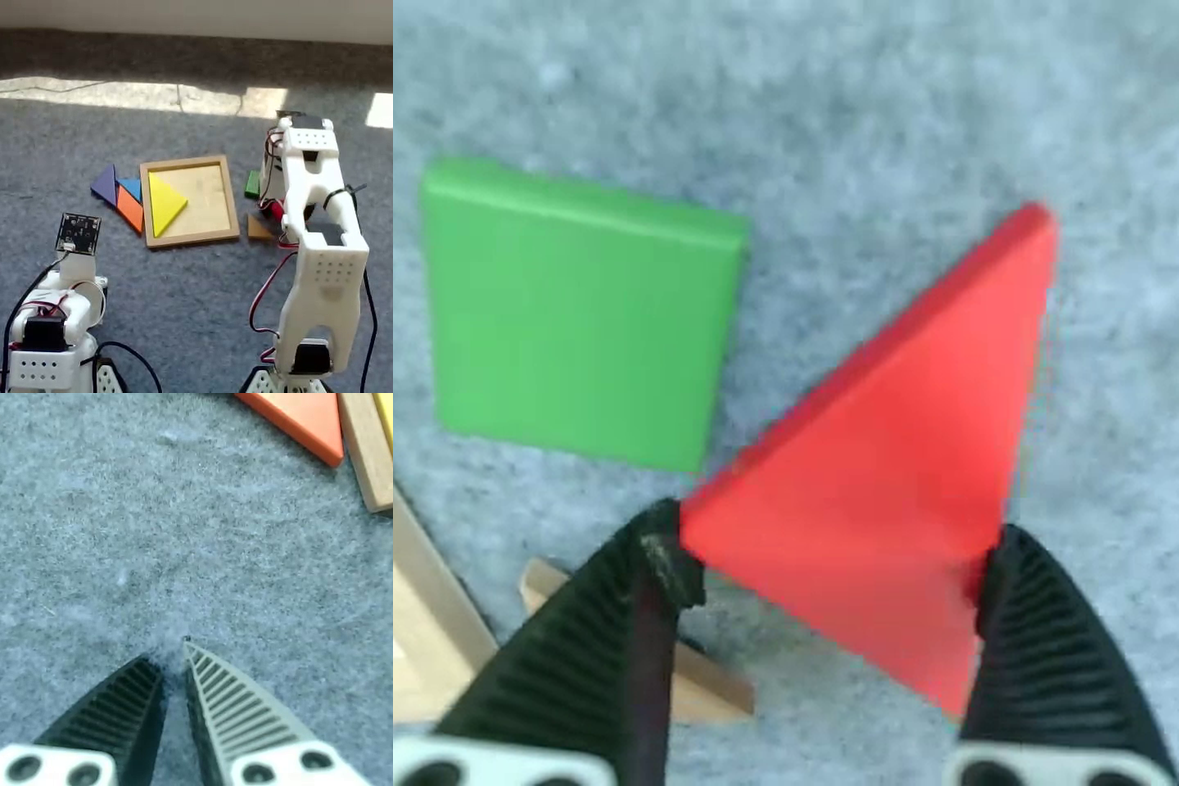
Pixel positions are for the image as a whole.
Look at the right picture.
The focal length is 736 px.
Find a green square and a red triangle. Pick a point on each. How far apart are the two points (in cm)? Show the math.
Green square: pixel (579, 311), depth ≈ 8.6 cm
Red triangle: pixel (891, 476), depth ≈ 10.0 cm
Difference in the image plane ≈ 4.3 cm
Depth difference = 10.0 - 8.6 = 1.4 cm
Straight-line distance = sqrt(difference in the image plane^2 + depth difference^2) = sqrt(4.3^2 + 1.4^2) = 4.5 cm
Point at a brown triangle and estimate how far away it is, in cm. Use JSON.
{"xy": [699, 675], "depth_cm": 13.0}
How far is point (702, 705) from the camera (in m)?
0.129
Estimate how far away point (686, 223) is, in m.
0.081
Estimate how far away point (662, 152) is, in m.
0.086
